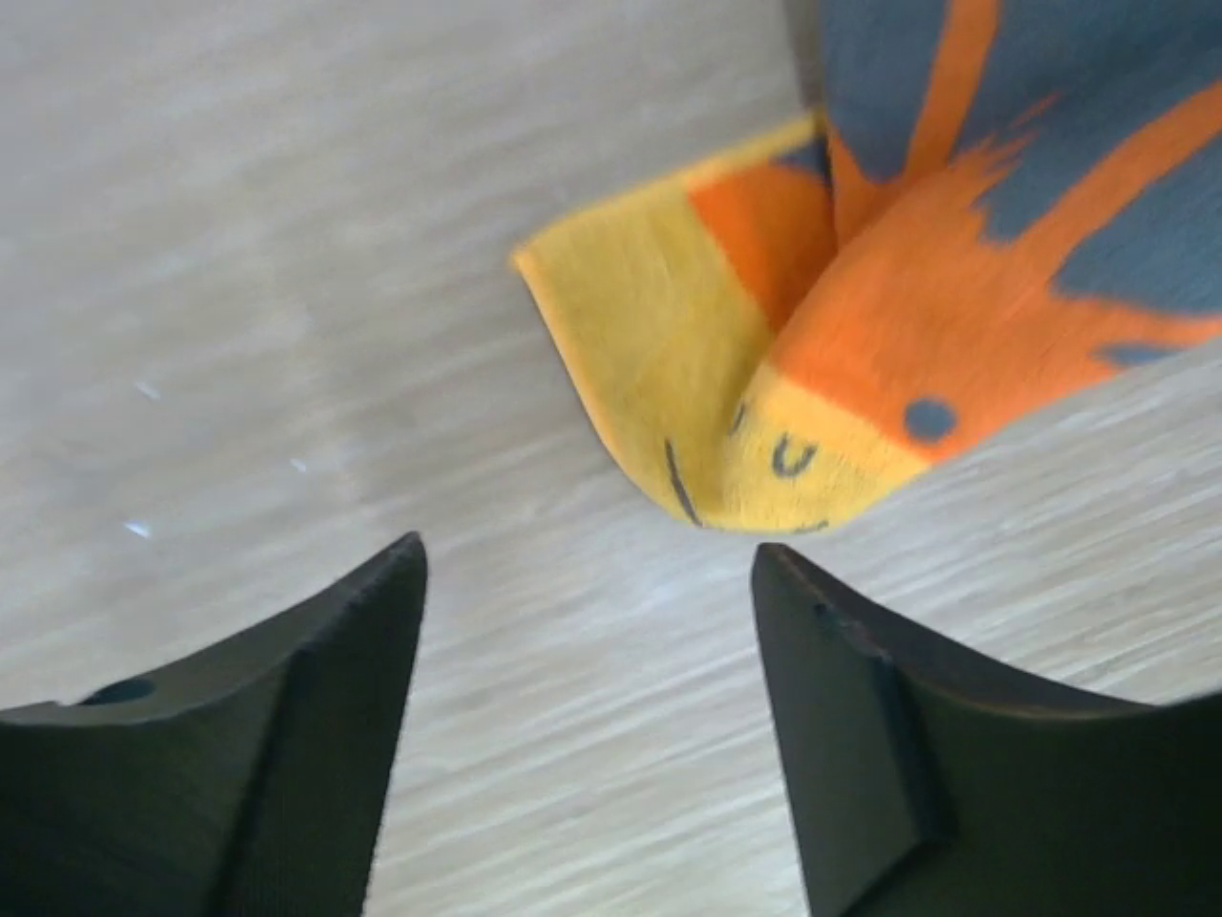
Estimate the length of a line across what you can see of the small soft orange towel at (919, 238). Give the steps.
Real size ≈ 13.8 cm
Edge pixels: (826, 53), (1011, 421)
Apparent size = √((1011 - 826)² + (421 - 53)²) = 412 px
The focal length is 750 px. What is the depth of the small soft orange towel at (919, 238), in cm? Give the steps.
Depth = focal length · real size / apparent size = 750 · 13.8 / 412 = 25.1 cm
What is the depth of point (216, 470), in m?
0.28
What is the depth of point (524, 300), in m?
0.28
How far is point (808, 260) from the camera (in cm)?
27.7
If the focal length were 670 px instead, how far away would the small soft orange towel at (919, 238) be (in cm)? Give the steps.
Depth = focal length · real size / apparent size = 670 · 13.8 / 412 = 22.4 cm
